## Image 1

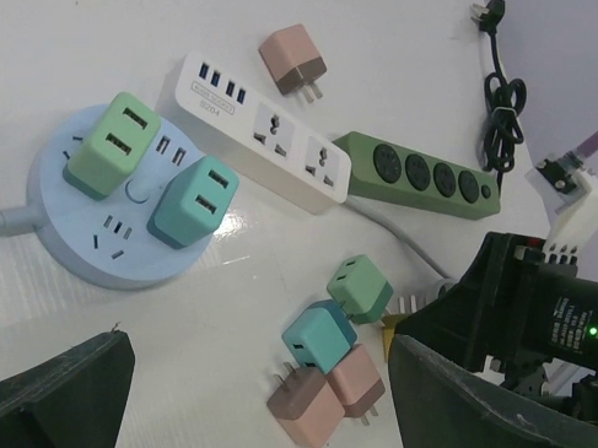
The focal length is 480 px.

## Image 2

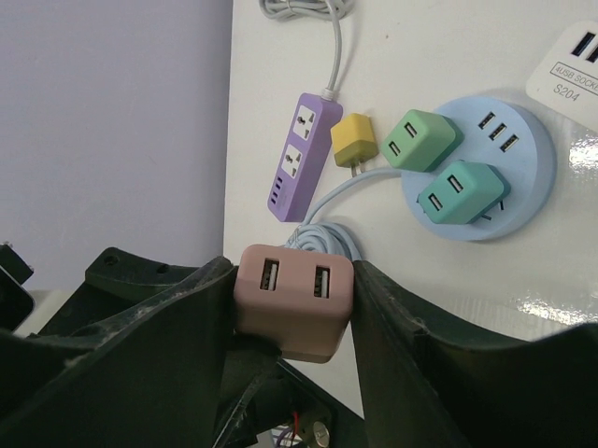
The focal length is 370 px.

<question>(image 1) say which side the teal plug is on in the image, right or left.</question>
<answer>Left</answer>
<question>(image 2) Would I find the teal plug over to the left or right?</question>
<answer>Right</answer>
